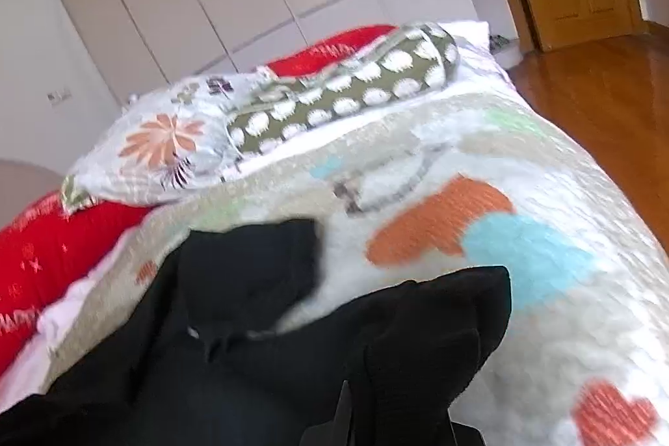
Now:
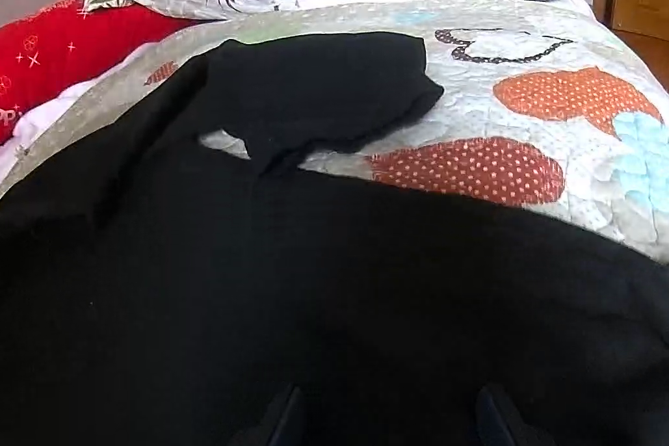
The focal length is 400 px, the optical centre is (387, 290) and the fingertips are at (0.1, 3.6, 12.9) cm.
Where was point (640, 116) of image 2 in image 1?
[490, 218]
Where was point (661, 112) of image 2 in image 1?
[513, 200]
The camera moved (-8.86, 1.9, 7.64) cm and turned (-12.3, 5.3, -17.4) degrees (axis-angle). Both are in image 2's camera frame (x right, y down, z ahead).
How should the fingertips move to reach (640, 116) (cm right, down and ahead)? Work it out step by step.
Match in image 1: (490, 218)
Lens distortion: too large to triangulate
Depth by eye ~ 19.8 cm
Right of the camera ~ 15.9 cm
Down from the camera ~ -11.0 cm
From the fingertips = (right, down, depth) - fingertips = (15.9, -11.0, 19.8) - (0.1, 3.6, 12.9) = (15.8, -14.6, 6.9) cm
Between the fingers? no
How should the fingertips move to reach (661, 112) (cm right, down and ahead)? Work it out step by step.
Match in image 1: (513, 200)
Lens distortion: too large to triangulate
Depth by eye ~ 20.2 cm
Right of the camera ~ 18.3 cm
Down from the camera ~ -11.9 cm
From the fingertips = (right, down, depth) - fingertips = (18.3, -11.9, 20.2) - (0.1, 3.6, 12.9) = (18.2, -15.5, 7.3) cm
Between the fingers? no
